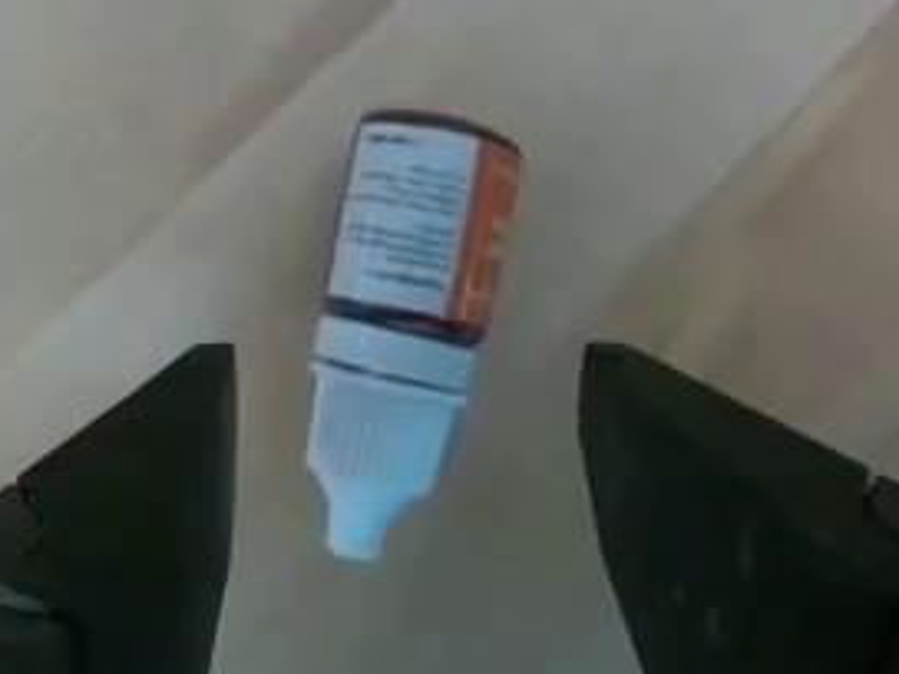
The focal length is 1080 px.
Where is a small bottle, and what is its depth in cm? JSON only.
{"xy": [434, 163], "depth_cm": 11.6}
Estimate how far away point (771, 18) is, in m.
0.135
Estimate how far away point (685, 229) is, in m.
0.132
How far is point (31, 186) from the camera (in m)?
0.129
